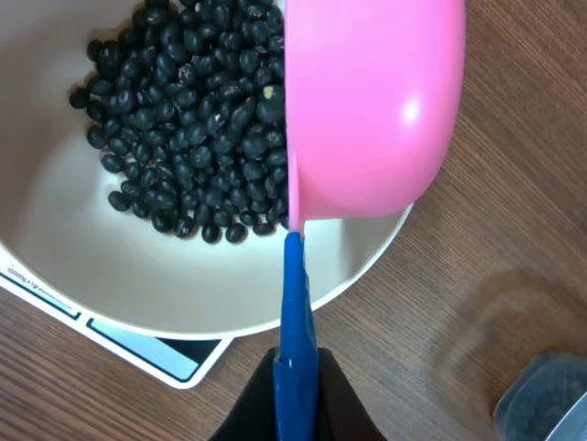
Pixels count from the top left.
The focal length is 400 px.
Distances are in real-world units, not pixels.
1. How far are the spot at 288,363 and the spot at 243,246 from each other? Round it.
14 centimetres
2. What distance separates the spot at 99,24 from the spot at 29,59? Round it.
4 centimetres
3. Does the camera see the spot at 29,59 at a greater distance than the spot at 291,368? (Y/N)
Y
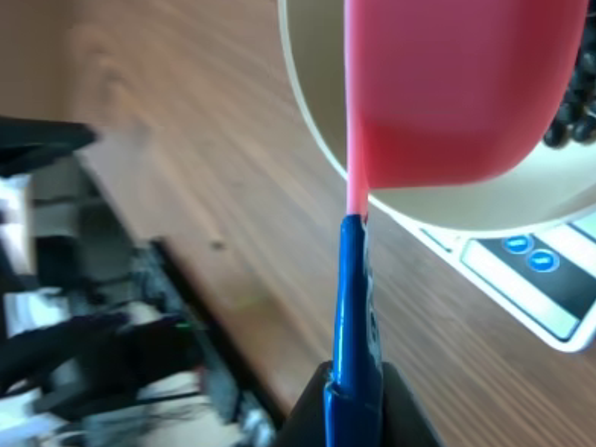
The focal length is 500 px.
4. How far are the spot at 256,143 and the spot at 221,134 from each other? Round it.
6 centimetres
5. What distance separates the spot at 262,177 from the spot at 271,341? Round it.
16 centimetres
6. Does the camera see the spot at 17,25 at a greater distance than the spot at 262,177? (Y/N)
Y
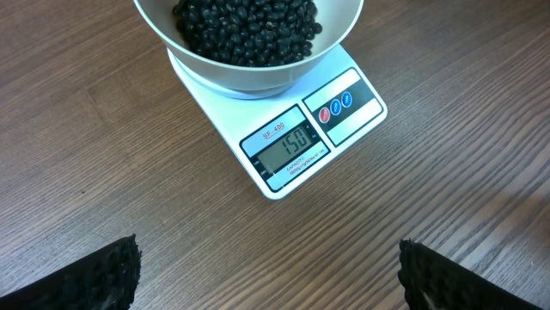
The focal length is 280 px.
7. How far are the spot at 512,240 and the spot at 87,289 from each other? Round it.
36 centimetres
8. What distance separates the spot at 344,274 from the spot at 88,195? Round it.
24 centimetres
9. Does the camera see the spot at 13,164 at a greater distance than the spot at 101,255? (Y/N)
Y
